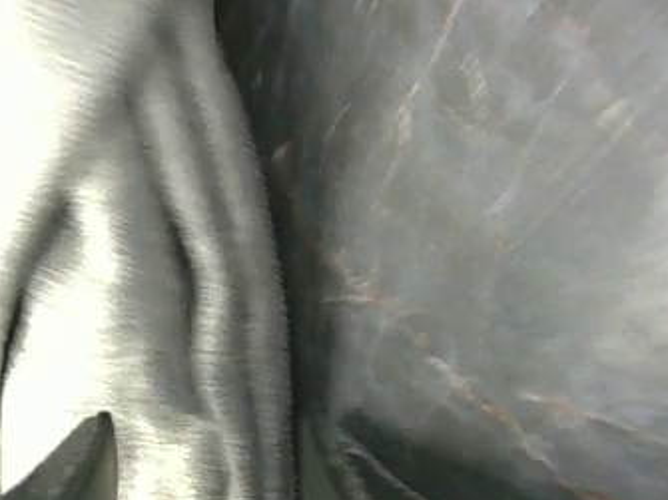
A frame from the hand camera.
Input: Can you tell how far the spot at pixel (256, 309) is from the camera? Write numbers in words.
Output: fifteen centimetres
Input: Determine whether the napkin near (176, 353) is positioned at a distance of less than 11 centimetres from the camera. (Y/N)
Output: N
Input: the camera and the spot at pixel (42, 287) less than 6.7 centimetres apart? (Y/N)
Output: N
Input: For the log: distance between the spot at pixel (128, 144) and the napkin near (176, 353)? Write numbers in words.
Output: four centimetres
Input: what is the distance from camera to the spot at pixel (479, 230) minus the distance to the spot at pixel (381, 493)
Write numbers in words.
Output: two centimetres
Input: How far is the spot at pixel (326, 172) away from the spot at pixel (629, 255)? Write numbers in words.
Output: six centimetres
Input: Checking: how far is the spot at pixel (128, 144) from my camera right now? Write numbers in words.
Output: fifteen centimetres
